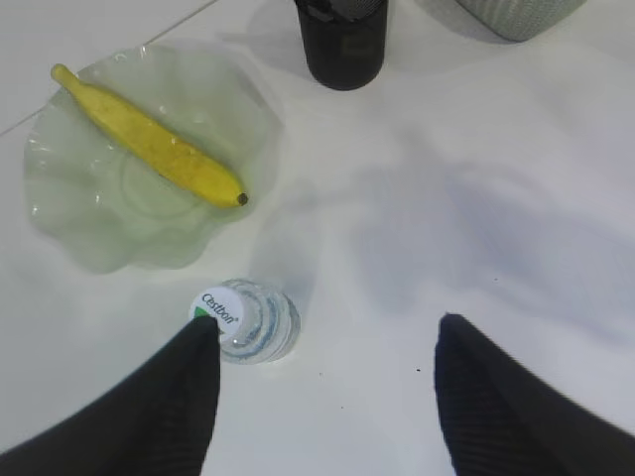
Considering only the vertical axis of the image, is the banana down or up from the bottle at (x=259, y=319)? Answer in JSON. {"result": "up"}
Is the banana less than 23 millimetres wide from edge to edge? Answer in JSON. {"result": false}
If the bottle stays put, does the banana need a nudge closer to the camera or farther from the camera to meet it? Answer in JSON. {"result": "closer"}
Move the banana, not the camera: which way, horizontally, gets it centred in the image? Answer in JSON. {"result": "right"}
